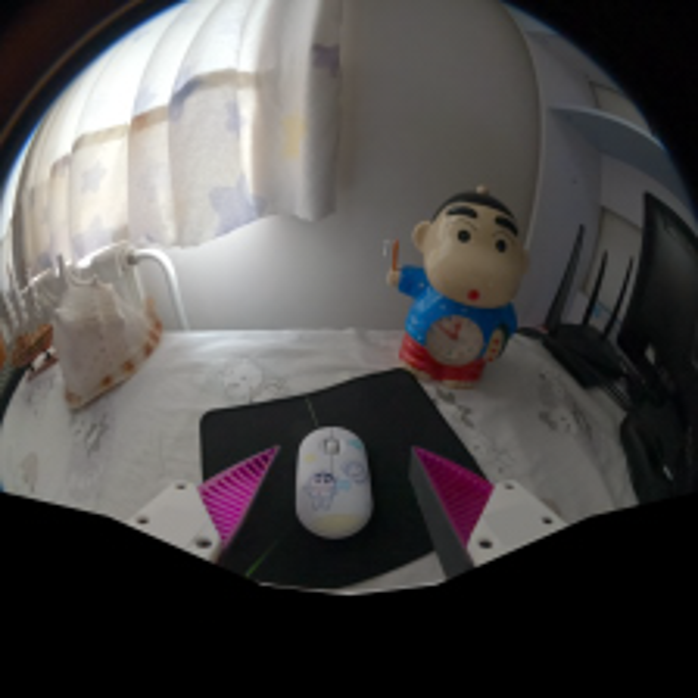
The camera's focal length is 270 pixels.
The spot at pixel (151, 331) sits 33.8 centimeters from the camera.
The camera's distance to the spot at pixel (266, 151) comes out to 39.9 centimeters.
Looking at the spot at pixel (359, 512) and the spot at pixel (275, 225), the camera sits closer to the spot at pixel (359, 512).
